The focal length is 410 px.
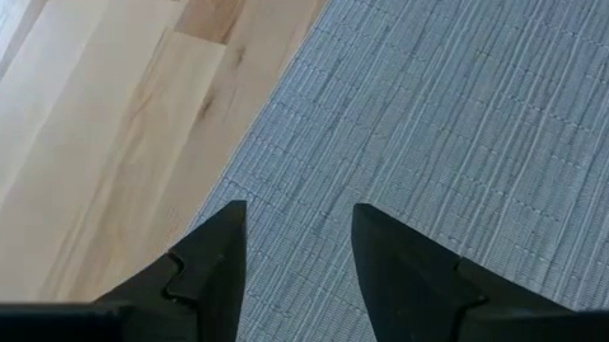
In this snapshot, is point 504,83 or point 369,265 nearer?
point 369,265

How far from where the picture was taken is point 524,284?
0.714 ft

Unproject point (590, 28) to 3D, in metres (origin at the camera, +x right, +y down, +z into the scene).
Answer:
(0.169, -0.085, 0.254)

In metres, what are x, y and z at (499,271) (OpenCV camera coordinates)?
(0.098, 0.051, 0.219)

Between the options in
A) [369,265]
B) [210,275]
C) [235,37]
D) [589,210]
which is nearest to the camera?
[210,275]

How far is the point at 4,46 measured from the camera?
0.836 ft

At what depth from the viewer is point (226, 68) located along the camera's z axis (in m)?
0.25

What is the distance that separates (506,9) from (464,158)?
0.10 meters

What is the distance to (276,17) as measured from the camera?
0.849 ft

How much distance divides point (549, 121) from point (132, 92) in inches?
9.62

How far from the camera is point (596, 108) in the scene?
0.24 meters

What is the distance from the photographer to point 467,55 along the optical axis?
0.821 ft

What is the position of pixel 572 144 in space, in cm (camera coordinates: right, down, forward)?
(14.6, -1.5, 23.6)

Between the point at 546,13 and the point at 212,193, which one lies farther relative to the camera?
the point at 546,13

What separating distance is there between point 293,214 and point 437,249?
5.87 inches

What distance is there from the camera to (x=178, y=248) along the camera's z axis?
76mm

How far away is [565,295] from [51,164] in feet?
0.94

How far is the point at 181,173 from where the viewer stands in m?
0.23

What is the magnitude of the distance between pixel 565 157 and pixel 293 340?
17.5 centimetres

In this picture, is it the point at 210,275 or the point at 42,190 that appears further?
the point at 42,190

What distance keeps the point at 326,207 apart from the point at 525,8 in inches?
6.88

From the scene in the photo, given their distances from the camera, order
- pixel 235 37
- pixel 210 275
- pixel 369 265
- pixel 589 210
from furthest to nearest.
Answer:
pixel 235 37 > pixel 589 210 > pixel 369 265 > pixel 210 275

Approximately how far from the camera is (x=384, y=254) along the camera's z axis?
0.09 m
